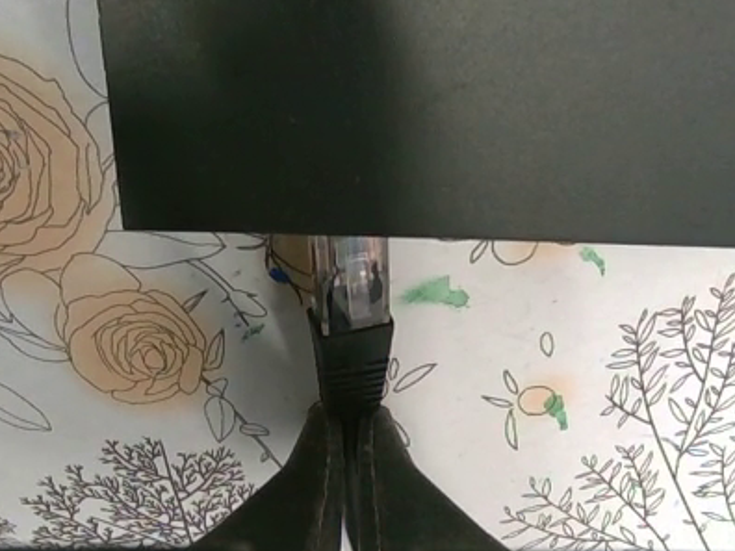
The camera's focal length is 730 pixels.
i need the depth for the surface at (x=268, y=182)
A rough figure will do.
0.09 meters
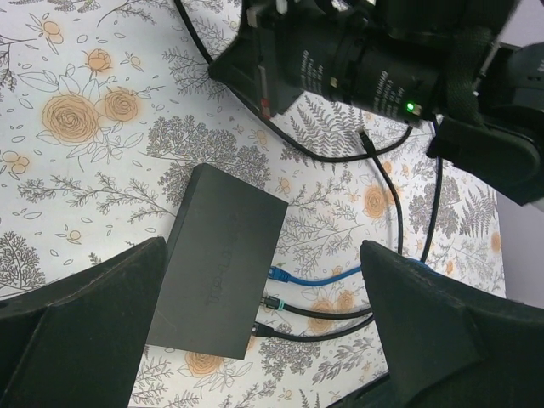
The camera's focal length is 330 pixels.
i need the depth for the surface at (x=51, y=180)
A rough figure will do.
0.25 meters
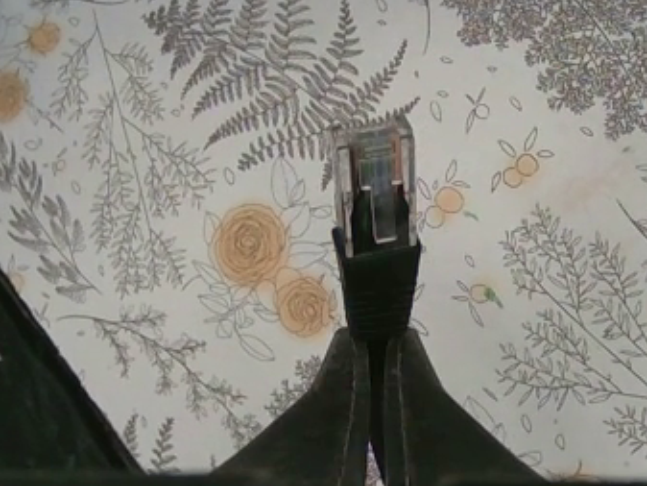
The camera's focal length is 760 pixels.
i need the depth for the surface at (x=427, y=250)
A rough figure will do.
0.33 meters
